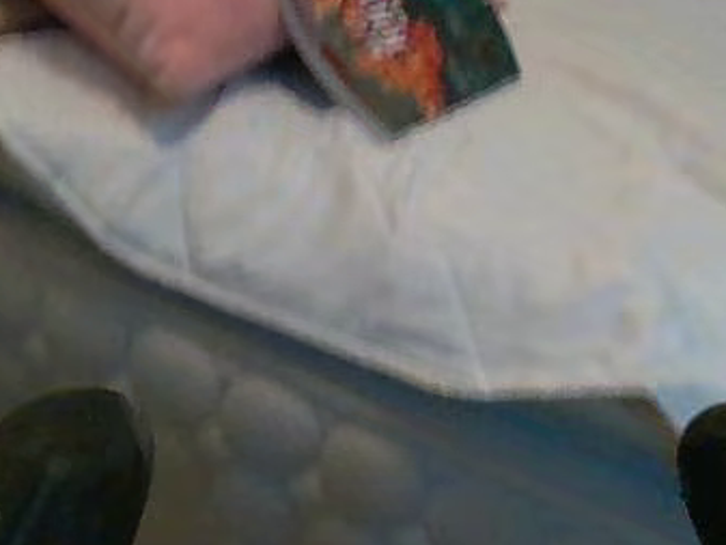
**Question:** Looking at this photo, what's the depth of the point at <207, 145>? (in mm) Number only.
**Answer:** 549

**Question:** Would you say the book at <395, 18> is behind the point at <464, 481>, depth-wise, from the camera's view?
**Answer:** yes

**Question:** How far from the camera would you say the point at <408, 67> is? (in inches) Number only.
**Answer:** 24.0

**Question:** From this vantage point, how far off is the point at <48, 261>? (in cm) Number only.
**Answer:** 55.3

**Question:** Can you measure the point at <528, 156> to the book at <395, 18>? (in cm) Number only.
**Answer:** 13.3

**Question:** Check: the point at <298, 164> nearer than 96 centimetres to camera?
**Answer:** yes

